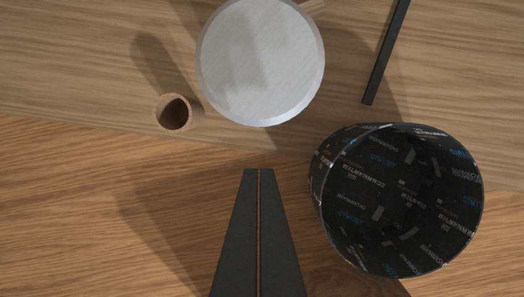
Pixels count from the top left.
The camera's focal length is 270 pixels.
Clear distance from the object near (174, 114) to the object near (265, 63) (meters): 0.027
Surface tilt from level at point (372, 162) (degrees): 0
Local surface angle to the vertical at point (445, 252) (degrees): 0
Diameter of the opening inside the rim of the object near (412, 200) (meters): 0.109
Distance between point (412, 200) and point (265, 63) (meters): 0.212
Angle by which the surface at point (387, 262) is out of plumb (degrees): 1
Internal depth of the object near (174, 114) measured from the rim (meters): 0.047
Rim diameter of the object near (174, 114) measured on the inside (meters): 0.027
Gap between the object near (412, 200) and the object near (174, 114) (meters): 0.107
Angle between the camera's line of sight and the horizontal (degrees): 83
